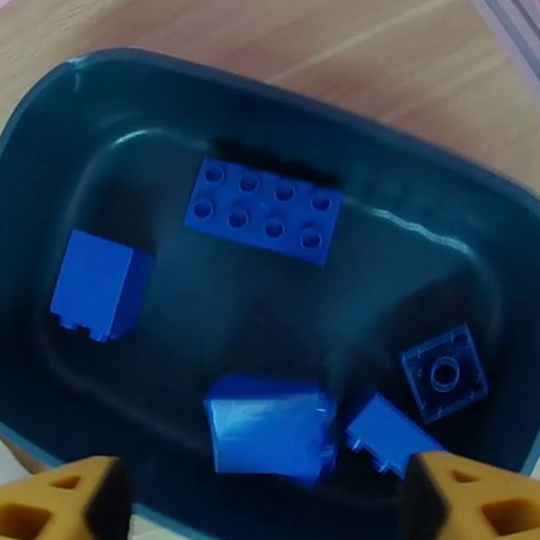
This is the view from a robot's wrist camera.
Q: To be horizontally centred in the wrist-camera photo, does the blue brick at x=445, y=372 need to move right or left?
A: left
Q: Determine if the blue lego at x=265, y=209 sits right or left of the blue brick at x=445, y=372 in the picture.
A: left
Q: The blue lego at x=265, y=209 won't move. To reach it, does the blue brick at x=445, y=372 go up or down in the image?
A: up
